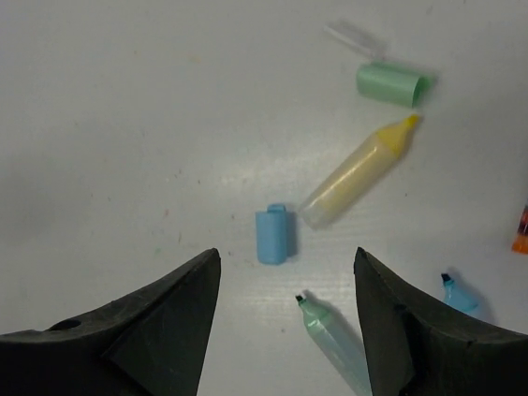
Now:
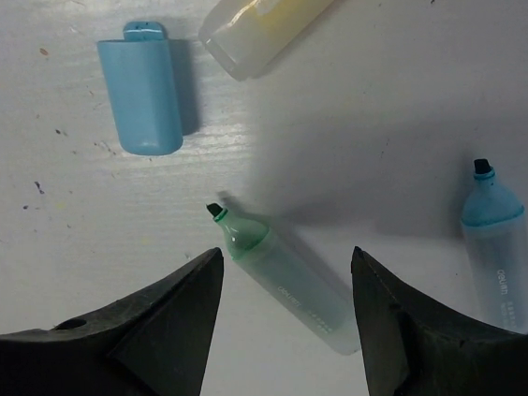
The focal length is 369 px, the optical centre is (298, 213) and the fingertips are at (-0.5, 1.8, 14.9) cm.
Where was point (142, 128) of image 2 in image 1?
[268, 251]
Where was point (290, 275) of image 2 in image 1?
[339, 344]
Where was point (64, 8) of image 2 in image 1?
[244, 198]
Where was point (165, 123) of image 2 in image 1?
[279, 249]
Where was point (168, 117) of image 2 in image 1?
[280, 246]
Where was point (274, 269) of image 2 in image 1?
[330, 339]
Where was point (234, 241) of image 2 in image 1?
[307, 317]
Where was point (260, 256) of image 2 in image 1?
[322, 329]
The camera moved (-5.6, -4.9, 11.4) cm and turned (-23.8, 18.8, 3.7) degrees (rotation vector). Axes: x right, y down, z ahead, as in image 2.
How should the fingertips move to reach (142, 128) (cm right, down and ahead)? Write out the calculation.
In image 1: (268, 251)
Lens distortion: small
Corrected for the turn = (268, 251) rotated by (23.8, -18.8, -3.7) degrees = (129, 95)
Disparity in y = 95 − 128 = -33 px
Pixels from centre = 95 − 213 = -118 px
Depth = (focal length × move down − pixels from centre × move ahead) / disparity = (369 × (-4.9) − (-118) × 11.4) / (-33) = (-1808.1 − (-1345.2)) / (-33) = -462.9 / (-33) = 14.0 cm
Right of the camera = (x − centre x) × depth / focal length = (142 − 298) × 14.0 / 369 = -5.9 cm
Down from the camera = (y − centre y) × depth / focal length = (128 − 213) × 14.0 / 369 = -3.2 cm
Offset = (right, down, depth) − fingertips = (-5.9, -3.2, 14.0) − (-0.5, 1.8, 14.9) = (-5.4, -5.0, -0.9) cm
Between the fingers? no
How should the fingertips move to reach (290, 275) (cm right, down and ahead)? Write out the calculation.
In image 1: (339, 344)
Lens distortion: small
Corrected for the turn = (339, 344) rotated by (23.8, -18.8, -3.7) degrees = (219, 186)
Disparity in y = 186 − 275 = -89 px
Pixels from centre = 186 − 213 = -27 px
Depth = (focal length × move down − pixels from centre × move ahead) / disparity = (369 × (-4.9) − (-27) × 11.4) / (-89) = (-1808.1 − (-307.8)) / (-89) = -1500.3 / (-89) = 16.9 cm
Right of the camera = (x − centre x) × depth / focal length = (290 − 298) × 16.9 / 369 = -0.4 cm
Down from the camera = (y − centre y) × depth / focal length = (275 − 213) × 16.9 / 369 = 2.8 cm
Offset = (right, down, depth) − fingertips = (-0.4, 2.8, 16.9) − (-0.5, 1.8, 14.9) = (0.1, 1.0, 2.0) cm
Between the fingers? no
